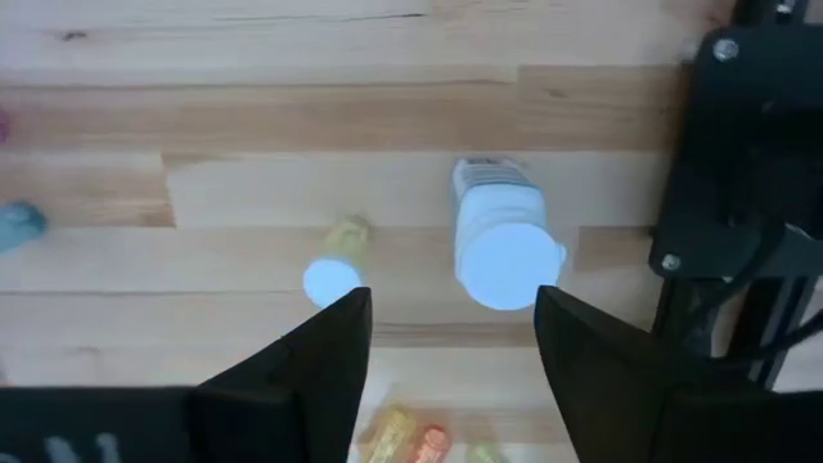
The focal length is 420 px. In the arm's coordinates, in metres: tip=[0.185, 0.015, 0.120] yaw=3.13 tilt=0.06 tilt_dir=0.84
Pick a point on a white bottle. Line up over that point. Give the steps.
White bottle: pixel (500, 245)
Spot straight below the gripper: (445, 173)
Gap right in the image ≈ 0.019 m
Gap up in the image ≈ -0.004 m
Image right, in the arm's axes = (cos(yaw), sin(yaw)) = (cos(3.13), sin(3.13)) = (-1.000, 0.012)
Image up, in the arm's axes = (-sin(yaw), cos(yaw)) = (-0.012, -1.000)
Move = gap right × image right + gap up × image up = 0.019 × (-1.000, 0.012) + (-0.004) × (-0.012, -1.000) = (-0.019, 0.004) m
Target = tip + move = (0.185, 0.015) + (-0.019, 0.004) = (0.166, 0.019) m
Length of the move = √((-0.019)² + 0.004²) = 0.019 m
Lined up to begin with (within 0.02 m)? 0.019 < 0.02, so yes
